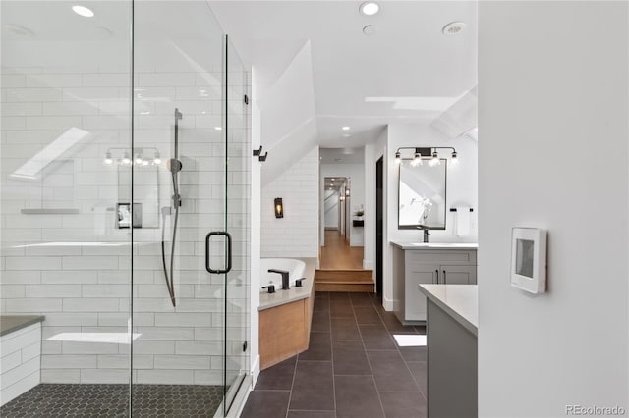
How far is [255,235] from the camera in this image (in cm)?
246

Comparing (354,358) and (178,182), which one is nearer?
(178,182)

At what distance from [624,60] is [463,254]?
3635 millimetres

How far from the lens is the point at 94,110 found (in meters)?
1.43

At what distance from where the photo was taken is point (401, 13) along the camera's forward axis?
5.99ft

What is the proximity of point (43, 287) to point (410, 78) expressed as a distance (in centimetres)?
289

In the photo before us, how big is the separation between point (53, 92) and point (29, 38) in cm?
21

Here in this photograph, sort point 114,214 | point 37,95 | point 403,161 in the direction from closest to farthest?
point 37,95 < point 114,214 < point 403,161

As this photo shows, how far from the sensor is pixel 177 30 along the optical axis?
1701 millimetres

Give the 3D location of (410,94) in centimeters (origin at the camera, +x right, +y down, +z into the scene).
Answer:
(98, -117, 319)

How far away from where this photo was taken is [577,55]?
0.49 m

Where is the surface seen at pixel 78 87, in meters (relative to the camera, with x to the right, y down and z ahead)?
(-1.04, -0.54, 1.37)

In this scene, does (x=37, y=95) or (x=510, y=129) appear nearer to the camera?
(x=510, y=129)

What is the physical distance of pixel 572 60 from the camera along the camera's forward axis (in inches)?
19.8

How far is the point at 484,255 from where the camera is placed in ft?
2.62

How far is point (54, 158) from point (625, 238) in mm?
1652

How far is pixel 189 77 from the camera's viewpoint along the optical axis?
1815 millimetres

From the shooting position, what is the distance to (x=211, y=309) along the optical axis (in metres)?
1.94

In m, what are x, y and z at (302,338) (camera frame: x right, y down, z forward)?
(-0.12, 1.23, 2.96)

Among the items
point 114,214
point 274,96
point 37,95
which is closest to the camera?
point 37,95

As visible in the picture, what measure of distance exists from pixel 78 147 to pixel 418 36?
206 centimetres

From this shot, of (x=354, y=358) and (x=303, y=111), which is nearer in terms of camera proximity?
(x=354, y=358)

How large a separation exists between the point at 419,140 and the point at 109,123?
3.69 metres
